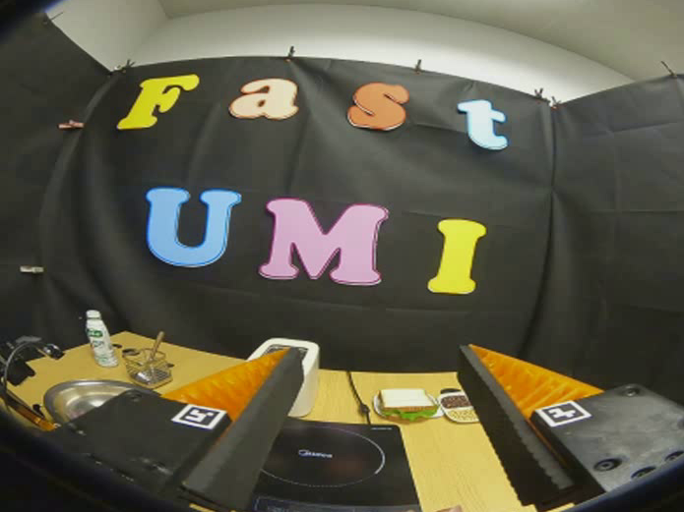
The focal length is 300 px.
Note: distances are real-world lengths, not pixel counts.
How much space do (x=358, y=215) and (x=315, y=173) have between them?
19.9 centimetres

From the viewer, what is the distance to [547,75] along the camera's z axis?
32.22 inches

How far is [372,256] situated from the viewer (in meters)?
0.88

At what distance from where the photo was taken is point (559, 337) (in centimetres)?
77.7

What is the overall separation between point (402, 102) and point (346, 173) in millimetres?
354

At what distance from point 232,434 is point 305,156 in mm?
900

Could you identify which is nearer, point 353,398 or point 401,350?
point 353,398

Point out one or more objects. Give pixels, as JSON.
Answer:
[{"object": "pot", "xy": [81, 398]}]

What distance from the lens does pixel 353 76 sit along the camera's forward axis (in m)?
0.85

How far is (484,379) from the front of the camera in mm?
99

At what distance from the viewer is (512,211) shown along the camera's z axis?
0.87 meters

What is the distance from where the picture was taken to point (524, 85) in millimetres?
842

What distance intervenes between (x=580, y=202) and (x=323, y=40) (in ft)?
3.99

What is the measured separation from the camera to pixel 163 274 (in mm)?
876

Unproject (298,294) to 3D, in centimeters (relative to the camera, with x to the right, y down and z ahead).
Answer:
(-13.1, 13.0, 88.3)

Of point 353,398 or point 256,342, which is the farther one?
point 256,342

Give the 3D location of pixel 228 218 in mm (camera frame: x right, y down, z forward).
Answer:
(-359, -129, 881)
